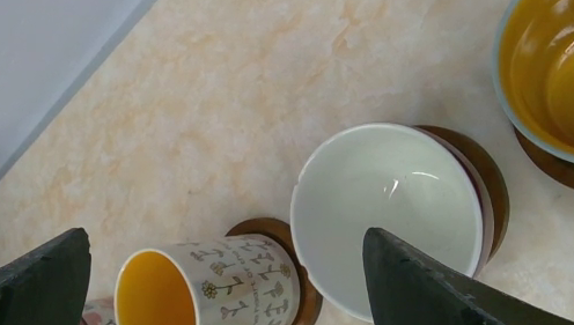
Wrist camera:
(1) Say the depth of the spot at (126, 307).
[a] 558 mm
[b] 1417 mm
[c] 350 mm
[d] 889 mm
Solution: c
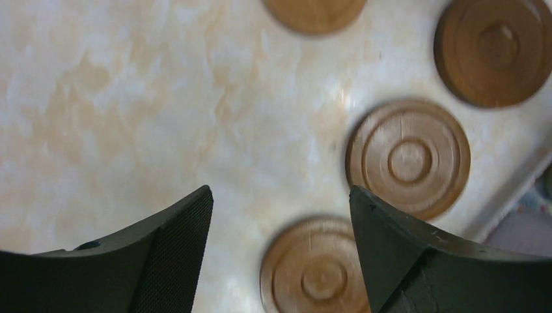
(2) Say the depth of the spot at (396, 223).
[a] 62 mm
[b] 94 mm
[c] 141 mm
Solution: b
